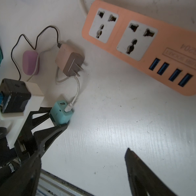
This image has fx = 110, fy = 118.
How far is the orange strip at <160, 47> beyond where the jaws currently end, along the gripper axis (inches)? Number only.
2.5

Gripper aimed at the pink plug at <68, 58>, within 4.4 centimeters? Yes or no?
No.

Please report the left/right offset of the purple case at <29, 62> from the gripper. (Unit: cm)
13.4 to the left

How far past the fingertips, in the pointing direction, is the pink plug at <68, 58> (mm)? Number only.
139

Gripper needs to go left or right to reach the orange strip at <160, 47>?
right

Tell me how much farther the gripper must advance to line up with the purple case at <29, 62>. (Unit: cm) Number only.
21.6

